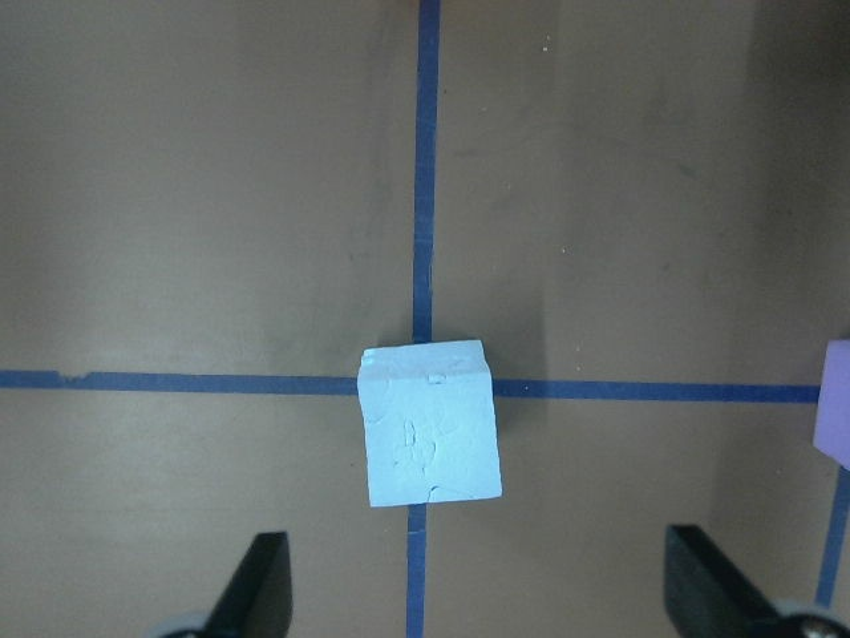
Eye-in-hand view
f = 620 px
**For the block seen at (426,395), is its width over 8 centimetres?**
no

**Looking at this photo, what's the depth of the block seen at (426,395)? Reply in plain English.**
Close to 26.4 centimetres.

